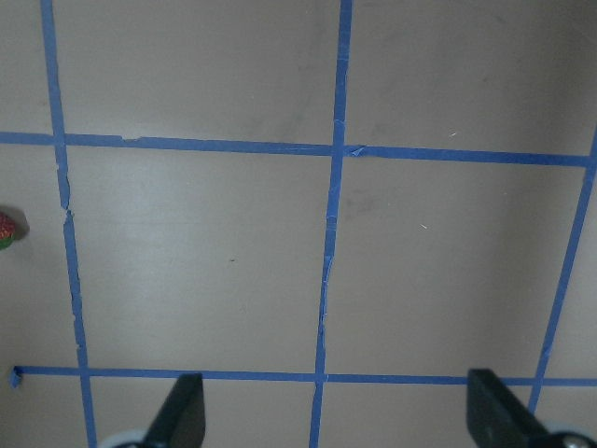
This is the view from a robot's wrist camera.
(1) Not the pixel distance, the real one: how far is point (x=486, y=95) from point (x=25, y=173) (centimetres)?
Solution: 41.0 cm.
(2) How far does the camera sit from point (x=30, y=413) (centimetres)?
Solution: 45.7 cm.
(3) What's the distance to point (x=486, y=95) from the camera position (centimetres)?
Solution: 37.5 cm.
